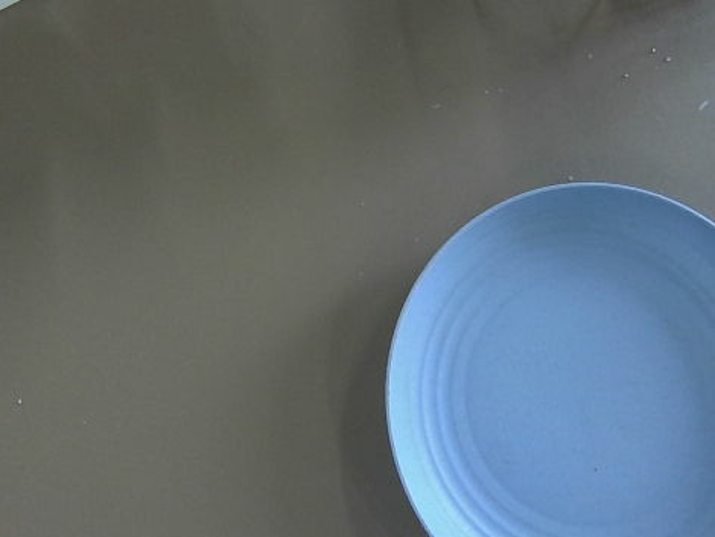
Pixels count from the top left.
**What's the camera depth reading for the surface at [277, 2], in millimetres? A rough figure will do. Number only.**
405

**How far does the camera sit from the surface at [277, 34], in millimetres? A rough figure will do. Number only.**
402

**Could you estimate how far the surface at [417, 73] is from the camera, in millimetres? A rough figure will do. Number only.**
405

